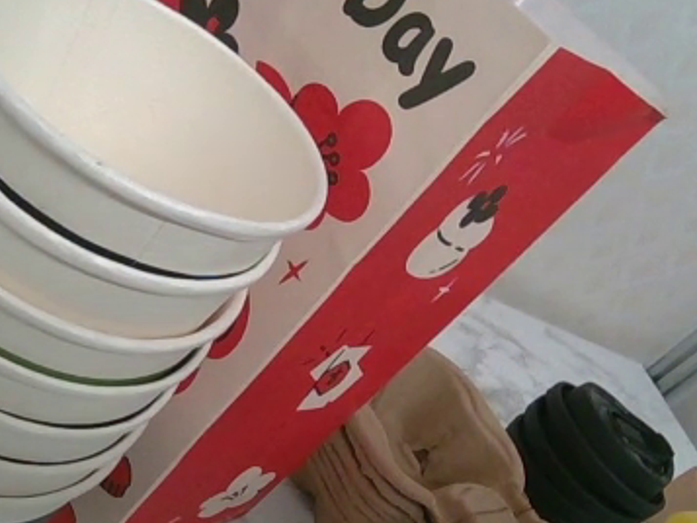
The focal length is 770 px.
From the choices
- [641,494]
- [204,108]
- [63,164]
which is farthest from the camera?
[641,494]

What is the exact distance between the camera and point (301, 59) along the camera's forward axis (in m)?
0.215

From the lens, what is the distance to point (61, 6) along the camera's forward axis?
7.16 inches

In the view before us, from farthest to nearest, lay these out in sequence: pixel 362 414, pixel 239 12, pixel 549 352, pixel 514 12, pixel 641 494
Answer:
pixel 549 352, pixel 641 494, pixel 362 414, pixel 239 12, pixel 514 12

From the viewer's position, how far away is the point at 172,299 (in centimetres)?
15.3

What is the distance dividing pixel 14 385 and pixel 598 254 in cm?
71.3

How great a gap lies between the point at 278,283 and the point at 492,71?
0.272ft

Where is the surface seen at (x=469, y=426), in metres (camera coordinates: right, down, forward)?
(0.064, 0.089, 0.415)

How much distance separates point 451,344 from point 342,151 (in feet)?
1.510

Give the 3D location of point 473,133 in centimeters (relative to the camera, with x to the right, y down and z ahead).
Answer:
(3.0, -3.1, 19.1)

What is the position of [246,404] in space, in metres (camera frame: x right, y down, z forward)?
(-0.033, 0.047, 0.246)

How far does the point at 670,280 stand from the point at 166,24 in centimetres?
76.1

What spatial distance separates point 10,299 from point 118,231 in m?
0.028

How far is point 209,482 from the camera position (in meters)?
0.282

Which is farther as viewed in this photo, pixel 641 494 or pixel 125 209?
pixel 641 494

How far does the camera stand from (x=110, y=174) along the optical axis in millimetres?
128

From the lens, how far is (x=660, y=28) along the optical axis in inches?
24.91

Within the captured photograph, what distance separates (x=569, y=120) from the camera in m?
0.227

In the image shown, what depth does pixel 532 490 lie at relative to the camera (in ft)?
1.443

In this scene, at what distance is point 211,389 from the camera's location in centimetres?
23.9

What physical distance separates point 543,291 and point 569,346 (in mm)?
61

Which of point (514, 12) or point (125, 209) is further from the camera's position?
point (514, 12)

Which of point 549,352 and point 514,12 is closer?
point 514,12
